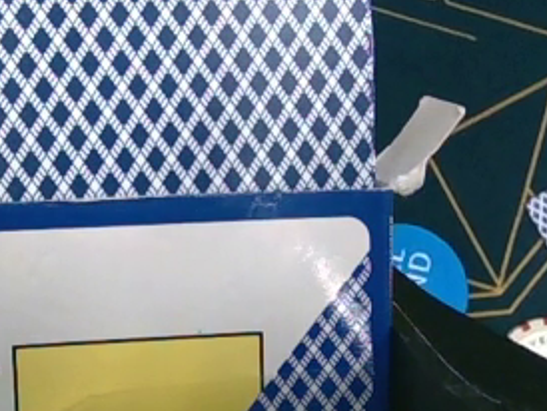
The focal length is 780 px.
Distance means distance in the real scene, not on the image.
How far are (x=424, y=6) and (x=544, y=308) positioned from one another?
0.396 feet

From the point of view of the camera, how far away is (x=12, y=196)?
94 millimetres

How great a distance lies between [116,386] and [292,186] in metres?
0.03

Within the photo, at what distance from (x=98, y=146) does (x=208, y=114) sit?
0.01 meters

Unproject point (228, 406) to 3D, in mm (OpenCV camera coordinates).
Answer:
(-6, 25, 99)

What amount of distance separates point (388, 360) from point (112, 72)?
51 millimetres

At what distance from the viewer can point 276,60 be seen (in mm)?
101

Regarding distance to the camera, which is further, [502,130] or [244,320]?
[502,130]

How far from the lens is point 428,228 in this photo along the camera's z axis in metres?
0.30

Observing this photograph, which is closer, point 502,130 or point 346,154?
point 346,154

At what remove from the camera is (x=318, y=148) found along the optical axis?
10.2 cm

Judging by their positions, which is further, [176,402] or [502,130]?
[502,130]

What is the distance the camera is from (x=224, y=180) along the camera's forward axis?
0.10m

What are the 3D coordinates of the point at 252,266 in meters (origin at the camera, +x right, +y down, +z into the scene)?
(-0.003, 0.007, 0.098)

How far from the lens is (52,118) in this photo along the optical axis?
0.10 m

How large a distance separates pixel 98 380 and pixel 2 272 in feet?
0.06

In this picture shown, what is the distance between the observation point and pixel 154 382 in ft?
0.32

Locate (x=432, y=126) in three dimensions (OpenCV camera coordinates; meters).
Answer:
(0.021, -0.011, 0.109)

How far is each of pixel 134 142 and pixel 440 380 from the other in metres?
0.04

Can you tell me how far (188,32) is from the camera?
0.322 ft

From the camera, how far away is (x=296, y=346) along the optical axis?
10.0 centimetres
